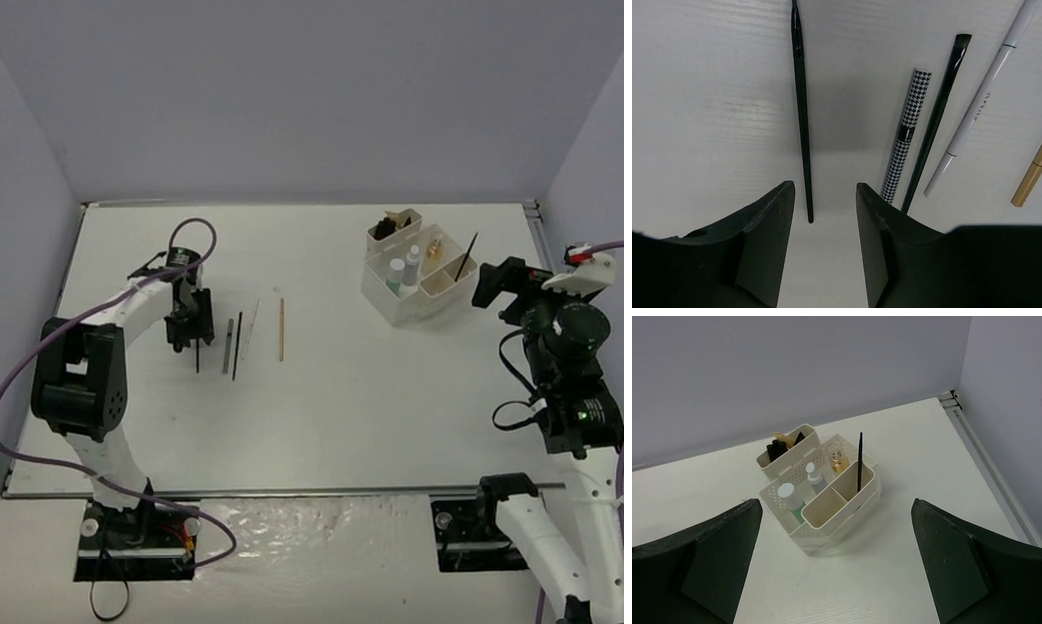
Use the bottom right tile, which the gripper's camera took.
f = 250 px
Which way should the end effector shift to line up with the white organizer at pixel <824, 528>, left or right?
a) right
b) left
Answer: b
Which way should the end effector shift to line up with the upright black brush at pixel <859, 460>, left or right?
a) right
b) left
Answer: a
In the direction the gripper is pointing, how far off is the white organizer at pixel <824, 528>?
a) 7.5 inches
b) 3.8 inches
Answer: b
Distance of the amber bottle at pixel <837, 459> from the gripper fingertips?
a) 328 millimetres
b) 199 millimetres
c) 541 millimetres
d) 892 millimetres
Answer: a
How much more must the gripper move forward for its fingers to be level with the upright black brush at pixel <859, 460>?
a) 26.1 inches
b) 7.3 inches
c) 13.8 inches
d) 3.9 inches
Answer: b
